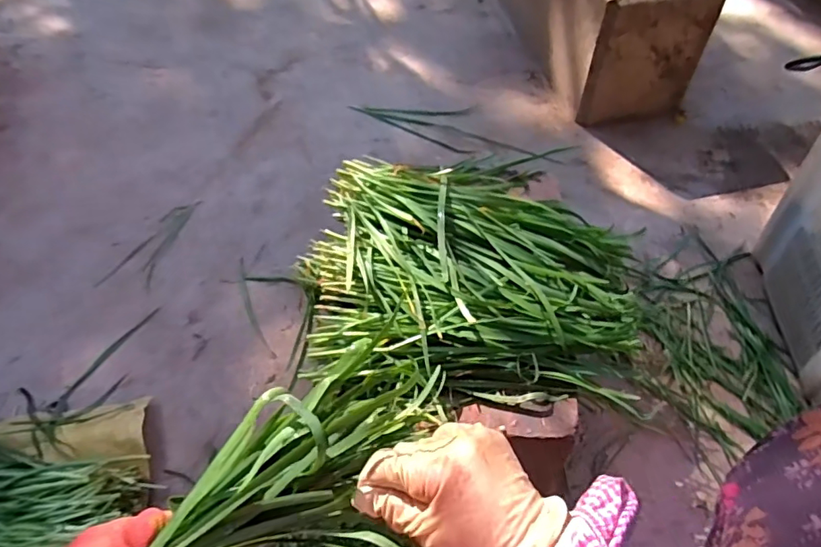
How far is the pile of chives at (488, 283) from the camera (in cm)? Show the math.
Endpoints: (297, 266), (632, 266)
True span ≈ 41.4 cm
Span in pixels = 632 - 297 = 335 px
Focal length ≈ 520 px
Distance from the camera = focal length · true span / span in pixels = 520 · 41.4 / 335 = 64.3 cm
